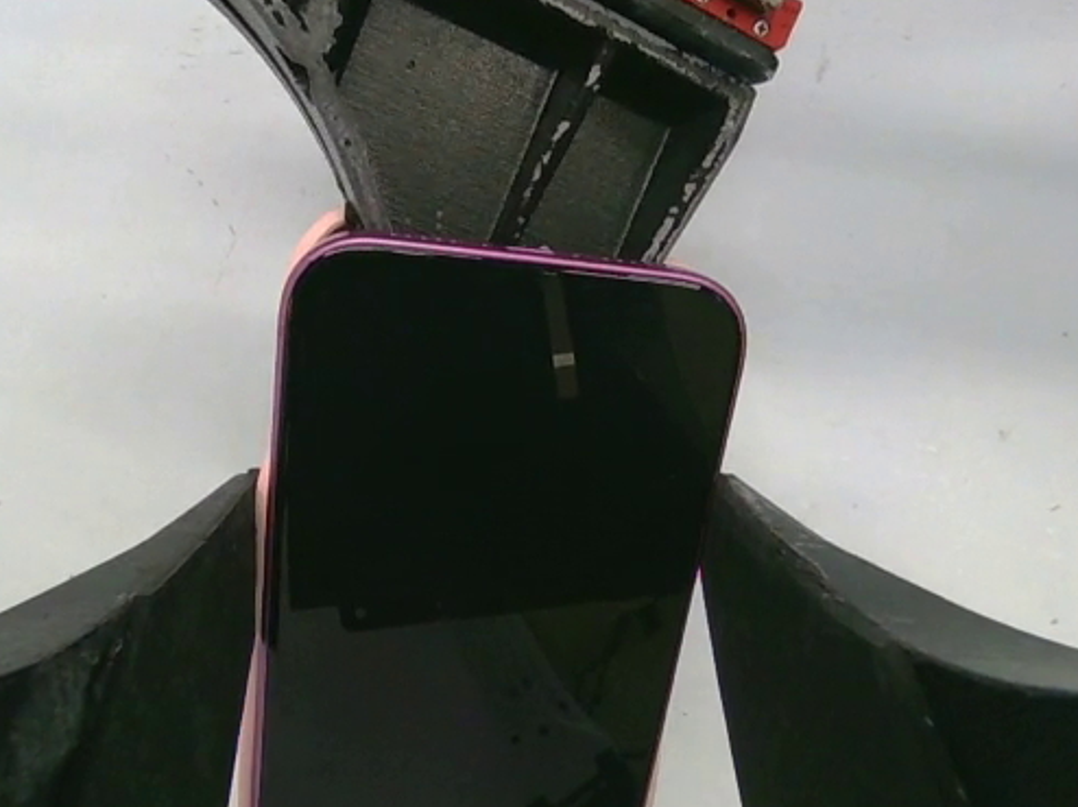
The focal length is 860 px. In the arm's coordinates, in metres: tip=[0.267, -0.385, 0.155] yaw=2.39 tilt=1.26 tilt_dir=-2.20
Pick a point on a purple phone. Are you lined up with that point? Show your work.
Purple phone: pixel (502, 419)
Spot straight below the gripper: (487, 494)
Error right in the picture ≈ 0.011 m
Error up in the picture ≈ 0.006 m
Picture right, in the arm's axes = (cos(yaw), sin(yaw)) = (cos(2.39), sin(2.39)) = (-0.731, 0.683)
Picture up, in the arm's axes = (-sin(yaw), cos(yaw)) = (-0.683, -0.731)
Move = error right × picture right + error up × picture up = 0.011 × (-0.731, 0.683) + 0.006 × (-0.683, -0.731) = (-0.012, 0.003) m
New position = tip + move = (0.267, -0.385) + (-0.012, 0.003) = (0.255, -0.382) m
Distance to move = √((-0.012)² + 0.003²) = 0.012 m
Lined up (within 0.02 m)? 0.012 < 0.02, so yes
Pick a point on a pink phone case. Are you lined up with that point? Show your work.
Pink phone case: pixel (348, 243)
Spot straight below the gripper: (487, 494)
Error right in the picture ≈ -0.004 m
Error up in the picture ≈ 0.026 m
Picture right, in the arm's axes = (cos(yaw), sin(yaw)) = (cos(2.39), sin(2.39)) = (-0.731, 0.683)
Picture up, in the arm's axes = (-sin(yaw), cos(yaw)) = (-0.683, -0.731)
Move = error right × picture right + error up × picture up = -0.004 × (-0.731, 0.683) + 0.026 × (-0.683, -0.731) = (-0.015, -0.022) m
New position = tip + move = (0.267, -0.385) + (-0.015, -0.022) = (0.252, -0.407) m
Distance to move = √((-0.015)² + (-0.022)²) = 0.027 m
Lined up (within 0.02 m)? 0.027 ≥ 0.02, so no
